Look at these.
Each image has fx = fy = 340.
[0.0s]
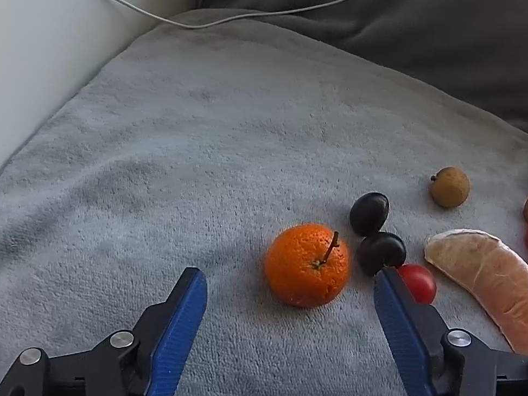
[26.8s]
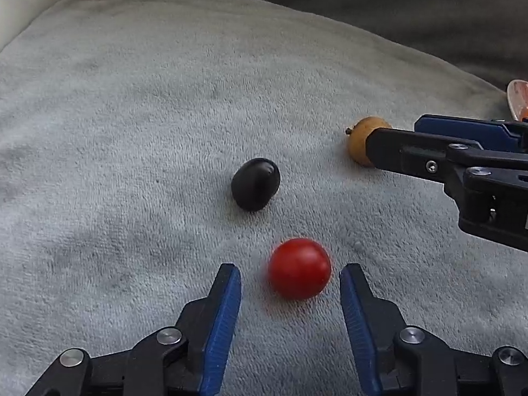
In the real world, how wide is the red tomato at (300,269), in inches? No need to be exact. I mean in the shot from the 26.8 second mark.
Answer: 1
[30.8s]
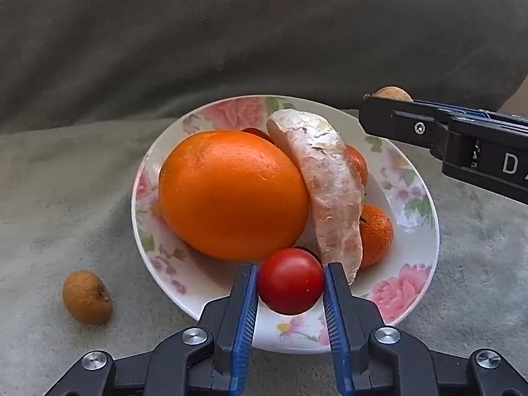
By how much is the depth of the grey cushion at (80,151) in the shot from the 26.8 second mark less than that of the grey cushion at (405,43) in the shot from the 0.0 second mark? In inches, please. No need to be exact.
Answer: 7
